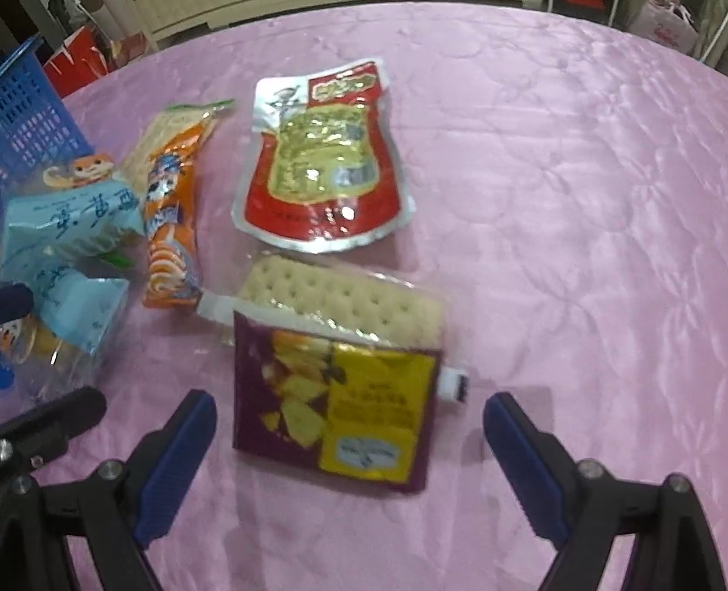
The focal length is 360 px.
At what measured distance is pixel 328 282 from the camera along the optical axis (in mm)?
132

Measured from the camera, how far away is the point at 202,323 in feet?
0.488

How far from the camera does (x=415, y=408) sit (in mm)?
106

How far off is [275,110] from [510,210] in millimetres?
144

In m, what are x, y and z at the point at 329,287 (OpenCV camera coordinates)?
(-0.012, -0.003, 0.131)

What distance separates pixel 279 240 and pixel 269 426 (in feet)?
0.247

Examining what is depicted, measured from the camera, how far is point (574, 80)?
0.186 metres

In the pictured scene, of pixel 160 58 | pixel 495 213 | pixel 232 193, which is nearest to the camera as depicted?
pixel 495 213

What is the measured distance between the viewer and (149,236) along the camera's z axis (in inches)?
5.63

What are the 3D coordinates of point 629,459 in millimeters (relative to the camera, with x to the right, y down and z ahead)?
(107, 65, 104)

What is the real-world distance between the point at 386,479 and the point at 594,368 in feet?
0.298

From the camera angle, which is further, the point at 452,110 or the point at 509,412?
the point at 452,110

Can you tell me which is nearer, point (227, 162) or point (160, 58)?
point (227, 162)

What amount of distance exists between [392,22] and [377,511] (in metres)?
0.327

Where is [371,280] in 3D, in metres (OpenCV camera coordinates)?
(0.003, -0.005, 0.131)

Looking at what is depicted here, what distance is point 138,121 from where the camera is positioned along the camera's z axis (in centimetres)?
22.8

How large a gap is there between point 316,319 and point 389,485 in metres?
0.063

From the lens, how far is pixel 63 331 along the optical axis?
0.123 meters

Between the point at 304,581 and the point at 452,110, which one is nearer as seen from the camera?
the point at 304,581

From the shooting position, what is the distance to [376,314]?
0.402 feet

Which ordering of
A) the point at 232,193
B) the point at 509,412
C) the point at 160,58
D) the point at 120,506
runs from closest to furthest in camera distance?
the point at 120,506, the point at 509,412, the point at 232,193, the point at 160,58

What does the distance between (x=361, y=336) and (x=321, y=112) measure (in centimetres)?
13.3

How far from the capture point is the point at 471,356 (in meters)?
0.130
